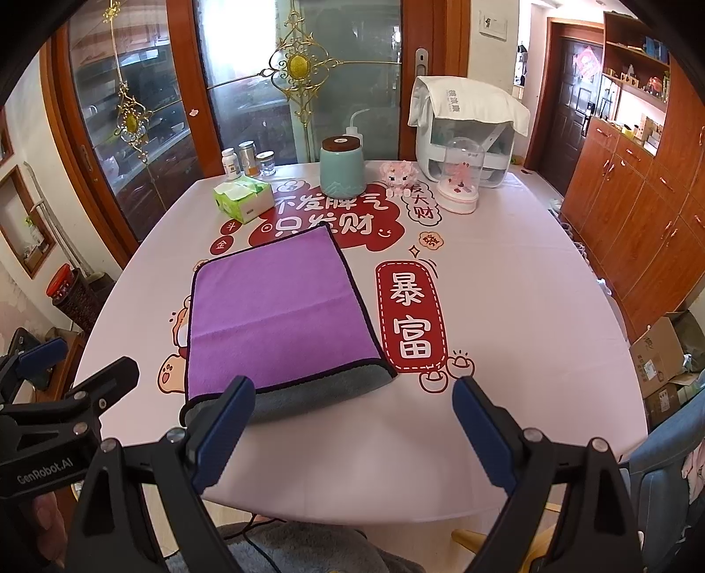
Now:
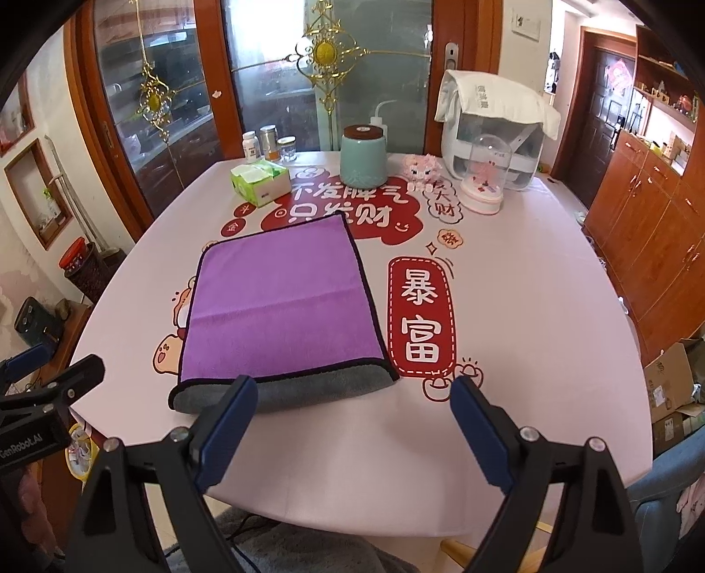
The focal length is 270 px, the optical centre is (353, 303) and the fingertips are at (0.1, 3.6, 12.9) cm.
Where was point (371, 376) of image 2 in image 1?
[371, 376]
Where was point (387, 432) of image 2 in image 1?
[389, 427]
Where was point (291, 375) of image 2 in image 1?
[296, 382]
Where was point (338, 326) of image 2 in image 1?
[333, 332]
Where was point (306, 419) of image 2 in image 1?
[314, 422]
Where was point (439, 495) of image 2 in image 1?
[445, 482]
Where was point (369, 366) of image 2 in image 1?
[368, 367]
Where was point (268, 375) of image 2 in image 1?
[272, 384]
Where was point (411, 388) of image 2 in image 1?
[409, 382]
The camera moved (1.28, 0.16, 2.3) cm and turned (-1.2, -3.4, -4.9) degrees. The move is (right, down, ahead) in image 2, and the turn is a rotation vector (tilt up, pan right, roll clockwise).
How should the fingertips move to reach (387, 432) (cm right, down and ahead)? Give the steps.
In image 1: (389, 427)
Lens distortion: too large to triangulate
Depth ≈ 28.2 cm
Right of the camera ≈ 3.9 cm
Down from the camera ≈ 14.7 cm
From the fingertips = (right, down, depth) - fingertips = (3.9, 14.7, 28.2) - (0.1, 3.6, 12.9) = (3.8, 11.1, 15.3) cm
Between the fingers? no
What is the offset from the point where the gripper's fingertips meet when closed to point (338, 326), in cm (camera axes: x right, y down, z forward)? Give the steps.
In image 1: (333, 332)
Lens distortion: small
Corrected for the turn = (333, 332) rotated by (1.2, 3.4, 4.9) degrees = (347, 325)
Parallax in x = 347 - 338 = 9 px, too small to triangulate
Depth ≈ 36.5 cm
Right of the camera = (x - centre x) * depth / focal length = (338 - 353) * 36.5 / 270 = -2.0 cm
Down from the camera = (y - centre y) * depth / focal length = (326 - 303) * 36.5 / 270 = 3.1 cm
From the fingertips = (right, down, depth) - fingertips = (-2.0, 3.1, 36.5) - (0.1, 3.6, 12.9) = (-2.1, -0.5, 23.6) cm
Between the fingers? no
